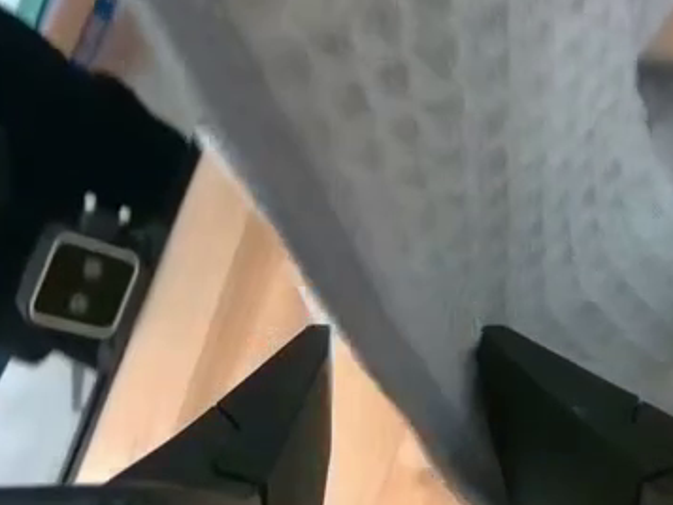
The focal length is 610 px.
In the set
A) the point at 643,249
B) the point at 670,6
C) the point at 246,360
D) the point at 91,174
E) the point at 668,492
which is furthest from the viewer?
the point at 91,174

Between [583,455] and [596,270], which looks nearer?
[583,455]

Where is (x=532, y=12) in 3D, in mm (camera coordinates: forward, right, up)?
(98, 32, 39)

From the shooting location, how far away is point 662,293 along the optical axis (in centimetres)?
12.9

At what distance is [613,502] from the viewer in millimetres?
64

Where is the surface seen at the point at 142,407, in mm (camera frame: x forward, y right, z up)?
(298, -93, -75)

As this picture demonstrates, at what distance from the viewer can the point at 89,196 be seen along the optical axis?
759 mm

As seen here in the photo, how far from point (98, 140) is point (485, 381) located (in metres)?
0.741

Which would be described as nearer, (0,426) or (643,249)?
(643,249)

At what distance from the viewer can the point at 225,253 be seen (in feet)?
0.947

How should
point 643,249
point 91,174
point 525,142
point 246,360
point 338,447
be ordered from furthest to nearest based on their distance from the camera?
point 91,174, point 246,360, point 338,447, point 643,249, point 525,142

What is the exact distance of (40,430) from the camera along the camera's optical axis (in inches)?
87.65

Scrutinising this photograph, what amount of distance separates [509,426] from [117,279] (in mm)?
261

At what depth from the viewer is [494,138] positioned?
102 mm

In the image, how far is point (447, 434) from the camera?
9.9 cm

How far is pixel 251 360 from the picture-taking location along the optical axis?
25.0 centimetres

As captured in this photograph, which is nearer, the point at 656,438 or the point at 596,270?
the point at 656,438

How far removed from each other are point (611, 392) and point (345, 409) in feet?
0.451

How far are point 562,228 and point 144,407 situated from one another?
0.774 feet

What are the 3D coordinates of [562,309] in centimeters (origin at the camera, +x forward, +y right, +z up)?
(12.4, 4.6, -1.2)

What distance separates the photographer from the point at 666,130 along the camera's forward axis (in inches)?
5.83

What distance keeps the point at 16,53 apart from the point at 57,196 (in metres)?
0.162
